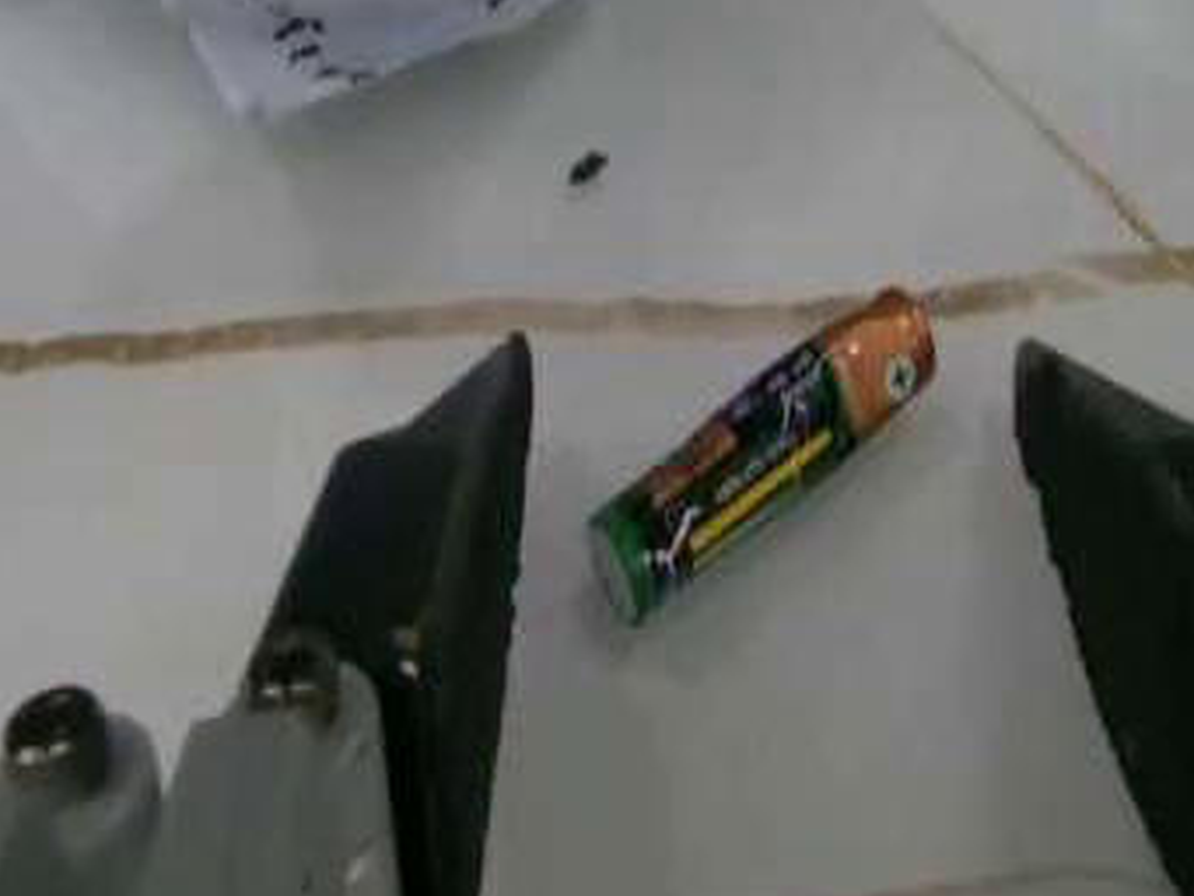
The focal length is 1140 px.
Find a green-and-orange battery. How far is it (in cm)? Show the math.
Position in the image: (765, 502)
Endpoints: (603, 577), (929, 316)
Size in pixels = sqrt((929 - 603)^2 + (577 - 316)^2) = 418 px
Actual size: about 4.8 cm
Distance = focal length * actual size / size in pixels = 1140 * 4.8 / 418 = 13.1 cm
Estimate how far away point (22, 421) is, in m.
0.152
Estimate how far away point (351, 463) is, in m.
0.110
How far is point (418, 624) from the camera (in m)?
0.093
